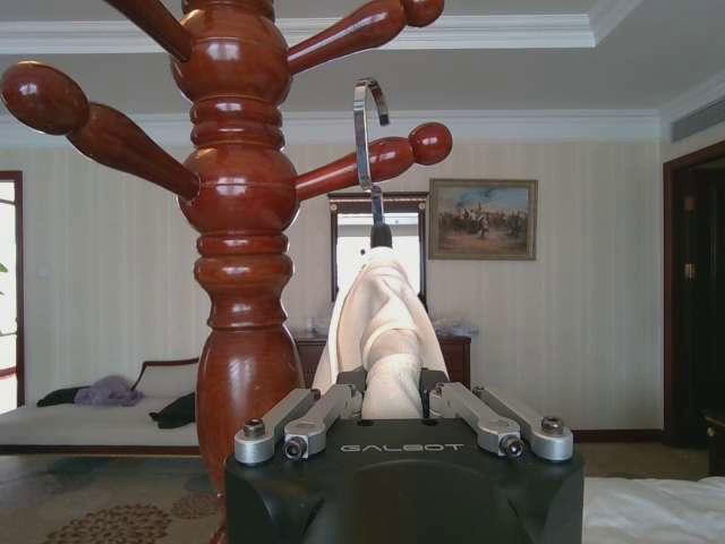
[INFO] the surface at column 40, row 444 compared to the surface at column 465, row 315, nearer: the surface at column 40, row 444
[INFO] depth separation the surface at column 666, row 51 to the surface at column 619, row 342: 3.0 ft
[INFO] lens-to-surface at column 145, row 443 distance: 8.7 ft
[INFO] camera range to the surface at column 597, row 365: 11.2 ft
[INFO] the surface at column 704, row 156 depth value: 9.7 ft
[INFO] the surface at column 145, row 443 to the surface at column 40, row 444 dist: 2.2 ft
